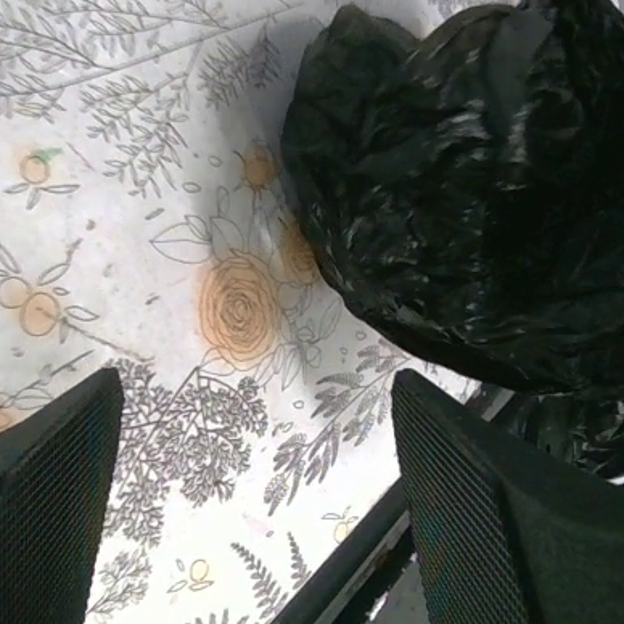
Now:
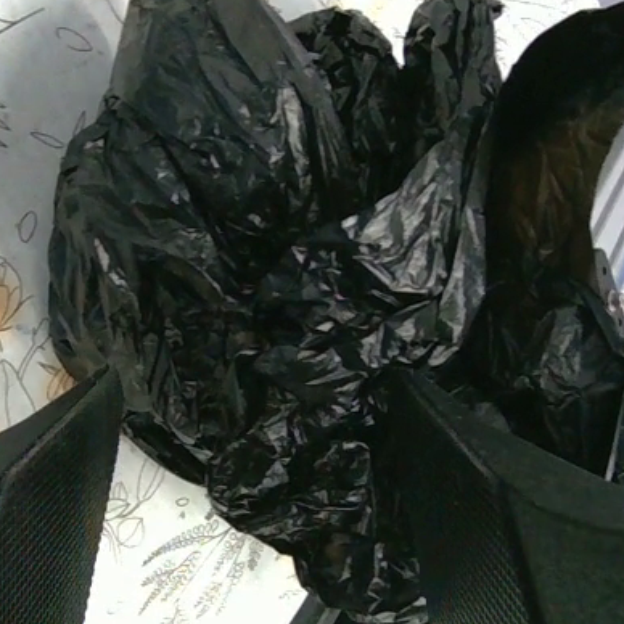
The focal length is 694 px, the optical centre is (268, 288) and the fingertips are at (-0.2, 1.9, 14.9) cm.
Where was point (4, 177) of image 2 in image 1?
[274, 95]
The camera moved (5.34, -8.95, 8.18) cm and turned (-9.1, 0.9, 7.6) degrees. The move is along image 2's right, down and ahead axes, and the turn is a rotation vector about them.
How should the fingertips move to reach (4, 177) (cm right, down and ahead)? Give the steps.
Match in image 1: (274, 95)
Lens distortion: small
Without the rotation = (274, 95) rotated by (9.1, -0.9, -7.6) degrees = (228, -28)
Parallax in x = 228 - 4 = 224 px
Pixels from centre = 228 - 268 = -40 px
Depth = (focal length * move right - pixels from centre * move ahead) / parallax = (694 * 5.34 - (-40) * 8.18) / 224 = (3705.96 - (-327.2)) / 224 = 4033.16 / 224 = 18.0 cm
Right of the camera = (x - centre x) * depth / focal length = (4 - 268) * 18.0 / 694 = -6.8 cm
Down from the camera = (y - centre y) * depth / focal length = (177 - 288) * 18.0 / 694 = -2.9 cm
From the fingertips = (right, down, depth) - fingertips = (-6.8, -2.9, 18.0) - (-0.2, 1.9, 14.9) = (-6.6, -4.8, 3.1) cm
Between the fingers? no
